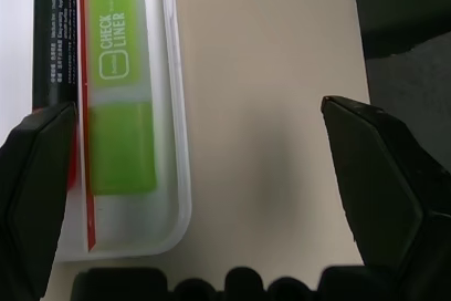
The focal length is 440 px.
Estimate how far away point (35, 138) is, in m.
0.097
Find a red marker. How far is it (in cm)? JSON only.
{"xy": [54, 9], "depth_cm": 17.5}
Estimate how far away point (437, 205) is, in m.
0.074
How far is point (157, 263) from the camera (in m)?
0.164
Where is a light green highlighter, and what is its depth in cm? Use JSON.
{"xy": [119, 85], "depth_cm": 16.7}
